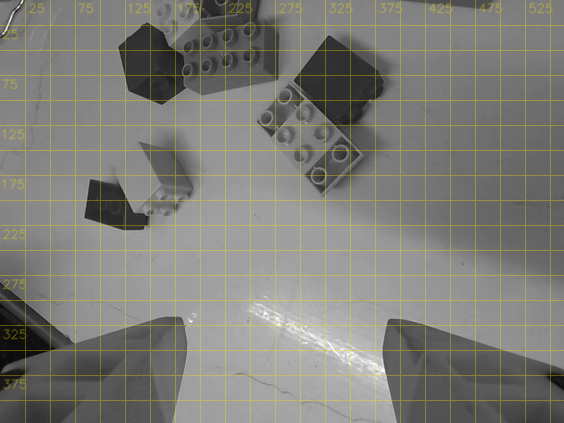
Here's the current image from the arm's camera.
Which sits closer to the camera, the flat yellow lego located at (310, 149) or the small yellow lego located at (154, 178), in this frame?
The flat yellow lego

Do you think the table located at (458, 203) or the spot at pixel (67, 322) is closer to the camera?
The table located at (458, 203)

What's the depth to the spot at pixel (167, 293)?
About 26.1 centimeters

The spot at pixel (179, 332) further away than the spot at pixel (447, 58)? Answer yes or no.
No

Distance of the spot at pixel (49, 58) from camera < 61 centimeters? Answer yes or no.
Yes

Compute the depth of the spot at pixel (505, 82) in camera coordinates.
About 16.5 centimeters

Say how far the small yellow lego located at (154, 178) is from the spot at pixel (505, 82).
About 20.5 centimeters

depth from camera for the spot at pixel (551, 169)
About 15.6 centimeters

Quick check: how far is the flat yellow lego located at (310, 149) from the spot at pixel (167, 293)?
About 15.6 centimeters

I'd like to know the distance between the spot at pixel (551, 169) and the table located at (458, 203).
About 4.1 centimeters

